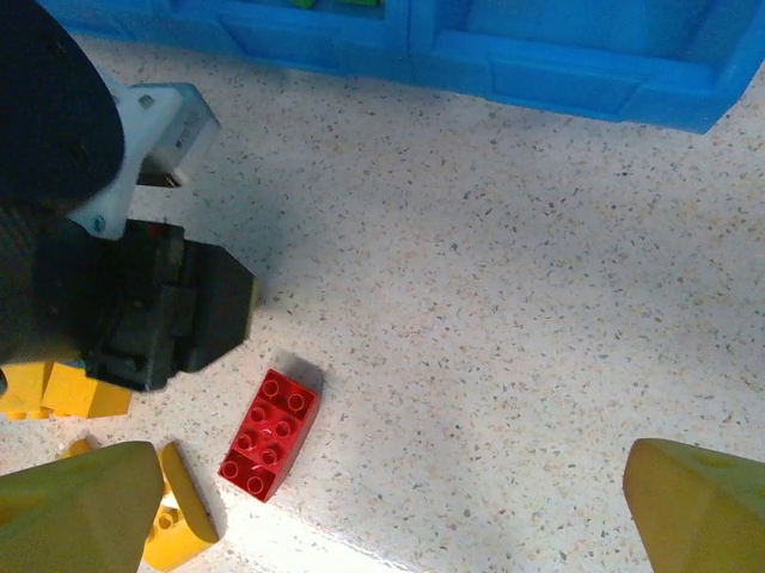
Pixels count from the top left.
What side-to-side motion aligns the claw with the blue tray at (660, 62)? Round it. Right 5 inches.
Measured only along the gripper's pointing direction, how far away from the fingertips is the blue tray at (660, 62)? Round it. 7 inches.
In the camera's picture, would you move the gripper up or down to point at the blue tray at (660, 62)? Up.
